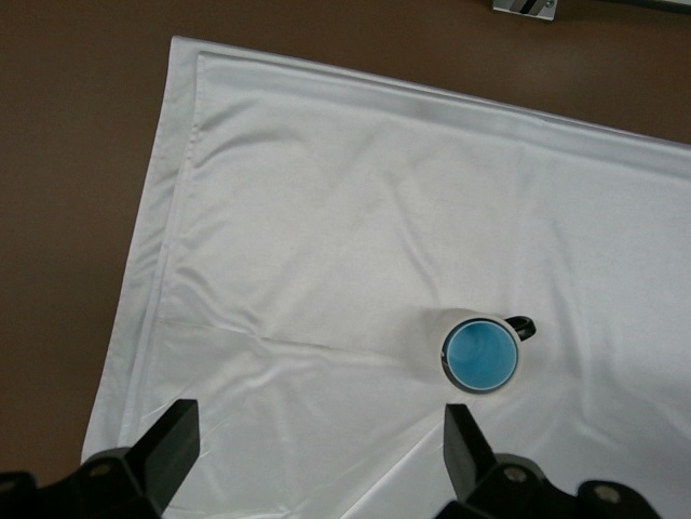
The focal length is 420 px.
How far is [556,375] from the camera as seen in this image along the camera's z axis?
1.756 feet

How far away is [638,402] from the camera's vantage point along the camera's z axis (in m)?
0.53

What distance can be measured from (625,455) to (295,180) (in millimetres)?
555

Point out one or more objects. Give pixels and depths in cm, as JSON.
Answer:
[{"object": "blue cup", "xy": [479, 357], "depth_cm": 47.1}, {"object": "cloth", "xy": [324, 216], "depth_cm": 54.5}, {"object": "mug", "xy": [447, 338], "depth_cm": 45.7}]

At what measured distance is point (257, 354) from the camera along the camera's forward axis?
1.798 feet

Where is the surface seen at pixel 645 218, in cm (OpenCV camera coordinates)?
(37.9, -5.8, 53.1)

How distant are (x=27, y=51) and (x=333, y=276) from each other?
51.0 cm

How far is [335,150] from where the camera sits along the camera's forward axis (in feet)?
1.78

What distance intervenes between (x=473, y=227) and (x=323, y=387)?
0.28 meters

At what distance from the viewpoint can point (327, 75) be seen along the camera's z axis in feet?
1.78

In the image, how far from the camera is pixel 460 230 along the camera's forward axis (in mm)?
539

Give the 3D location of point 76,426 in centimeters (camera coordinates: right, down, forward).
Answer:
(-36.8, 21.9, 56.0)

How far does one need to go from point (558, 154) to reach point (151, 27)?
0.56 meters

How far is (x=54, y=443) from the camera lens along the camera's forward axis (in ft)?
1.84

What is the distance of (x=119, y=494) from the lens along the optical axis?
0.305 feet
